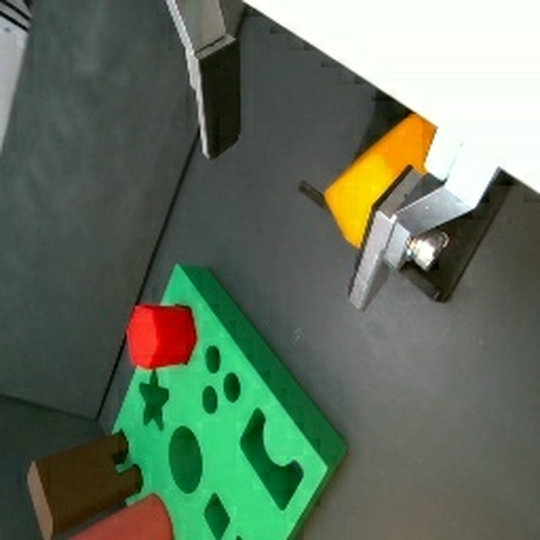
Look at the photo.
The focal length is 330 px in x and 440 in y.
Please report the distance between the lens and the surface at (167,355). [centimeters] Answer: 33.3 centimeters
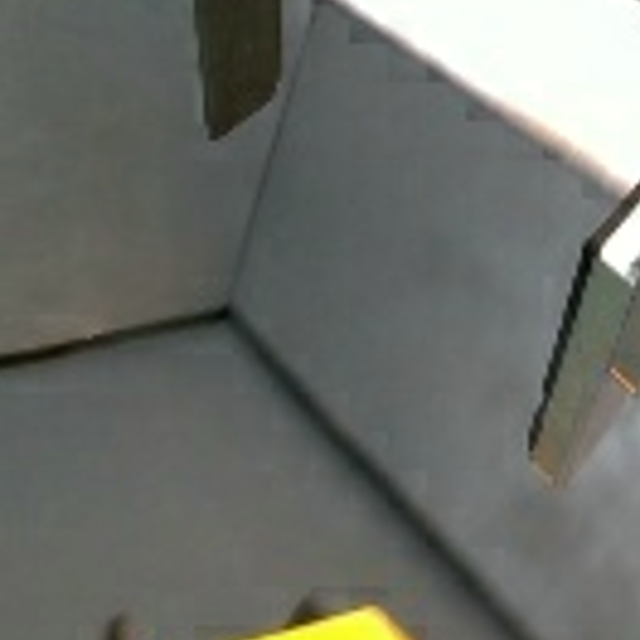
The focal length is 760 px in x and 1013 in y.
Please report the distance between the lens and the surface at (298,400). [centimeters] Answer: 49.3 centimeters
